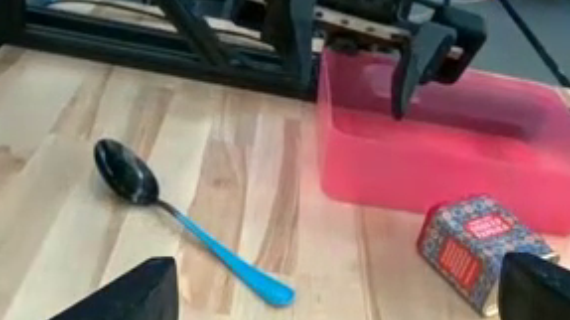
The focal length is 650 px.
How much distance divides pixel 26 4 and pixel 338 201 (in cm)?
41.1

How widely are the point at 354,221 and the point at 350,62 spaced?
20.4 centimetres

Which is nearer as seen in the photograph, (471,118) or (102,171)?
(102,171)

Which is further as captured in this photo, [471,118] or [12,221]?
[471,118]

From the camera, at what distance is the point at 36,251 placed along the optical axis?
17.01 inches

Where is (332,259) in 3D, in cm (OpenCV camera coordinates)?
(3.6, 7.5, 48.7)

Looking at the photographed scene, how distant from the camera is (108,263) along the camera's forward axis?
43.6 cm

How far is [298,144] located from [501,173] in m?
0.191

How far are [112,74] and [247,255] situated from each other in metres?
0.291

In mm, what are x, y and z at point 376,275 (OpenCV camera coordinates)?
(68, 86, 480)

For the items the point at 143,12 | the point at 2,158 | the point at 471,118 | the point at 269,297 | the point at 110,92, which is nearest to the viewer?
the point at 269,297

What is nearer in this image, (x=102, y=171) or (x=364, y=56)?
(x=102, y=171)

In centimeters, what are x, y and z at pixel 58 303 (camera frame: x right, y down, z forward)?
(-14.0, 8.9, 39.8)

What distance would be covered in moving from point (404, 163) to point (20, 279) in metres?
0.298

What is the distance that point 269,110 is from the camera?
66.5 centimetres

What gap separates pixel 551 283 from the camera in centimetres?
9.7

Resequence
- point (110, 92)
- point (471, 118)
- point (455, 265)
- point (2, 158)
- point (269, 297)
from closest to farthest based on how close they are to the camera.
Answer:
1. point (269, 297)
2. point (455, 265)
3. point (2, 158)
4. point (110, 92)
5. point (471, 118)

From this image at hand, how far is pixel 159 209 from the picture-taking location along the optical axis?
49.5cm

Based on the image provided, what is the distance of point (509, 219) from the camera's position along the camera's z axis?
49.5 cm

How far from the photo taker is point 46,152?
529 mm

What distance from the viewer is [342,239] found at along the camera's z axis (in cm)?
50.8

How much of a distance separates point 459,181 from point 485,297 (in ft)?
0.366

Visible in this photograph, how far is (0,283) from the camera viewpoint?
40.2 cm
